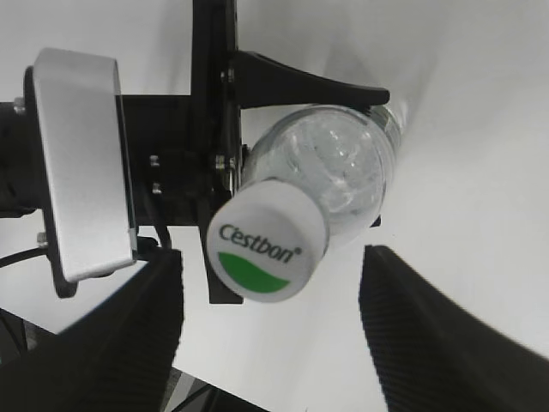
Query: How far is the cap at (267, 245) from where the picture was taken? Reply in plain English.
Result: Approximately 0.119 m.
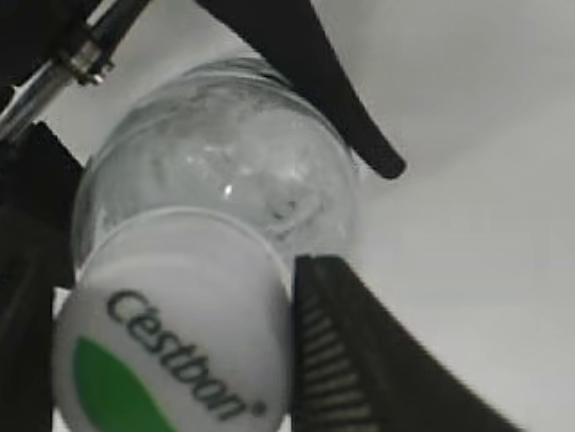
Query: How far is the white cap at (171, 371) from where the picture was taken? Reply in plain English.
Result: Approximately 0.115 m.
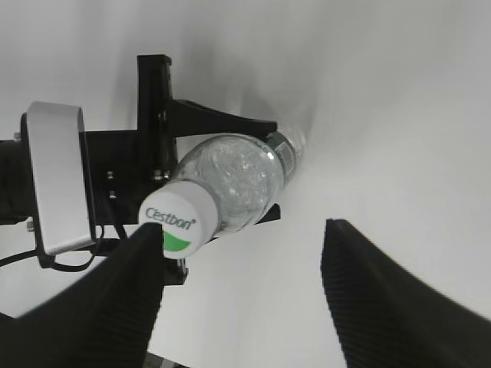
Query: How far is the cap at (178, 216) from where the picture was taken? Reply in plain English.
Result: Approximately 0.168 m.
